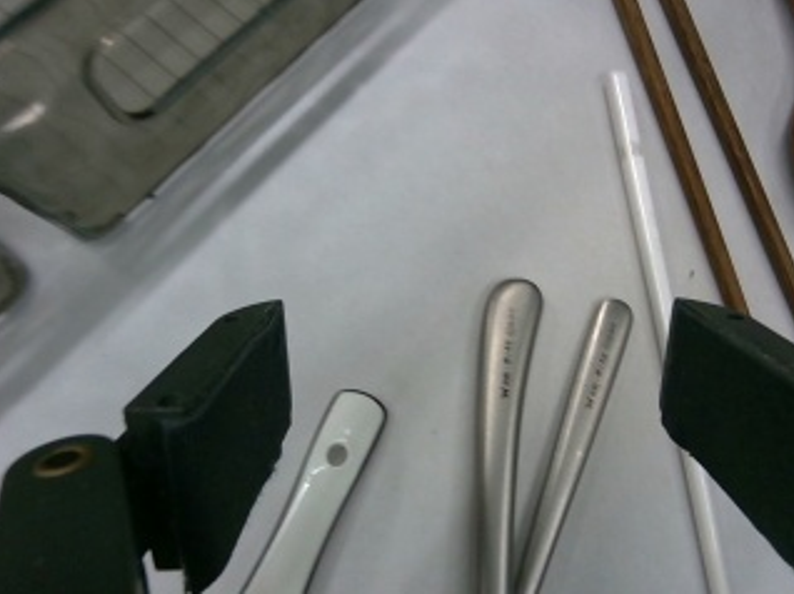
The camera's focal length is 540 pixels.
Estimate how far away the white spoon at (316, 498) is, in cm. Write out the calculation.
Physical span ≈ 1.5 cm
Edge pixels: (292, 487), (339, 509)
Span in pixels = √((339 − 292)² + (509 − 487)²) = 52 px
Depth = focal length × physical span / span in pixels = 540 × 1.5 / 52 = 15.6 cm
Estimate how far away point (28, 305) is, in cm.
16.4
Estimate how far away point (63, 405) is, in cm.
15.9
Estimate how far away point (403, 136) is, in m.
0.190
